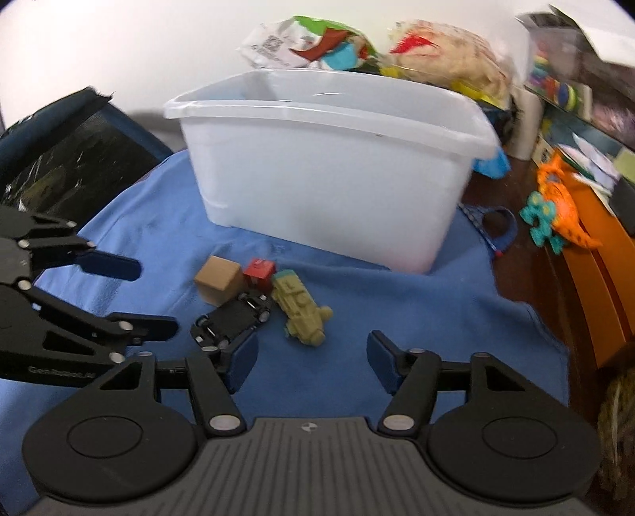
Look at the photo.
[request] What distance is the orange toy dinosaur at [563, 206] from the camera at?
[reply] 25.2 centimetres.
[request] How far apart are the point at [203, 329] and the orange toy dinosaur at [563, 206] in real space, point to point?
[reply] 39.4 centimetres.
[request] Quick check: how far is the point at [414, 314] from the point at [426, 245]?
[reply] 5.5 centimetres.
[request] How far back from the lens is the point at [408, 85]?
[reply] 27.1 centimetres.
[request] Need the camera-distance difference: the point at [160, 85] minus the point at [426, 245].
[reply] 50.8 centimetres.
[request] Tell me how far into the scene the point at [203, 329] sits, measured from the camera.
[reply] 19.7 centimetres.
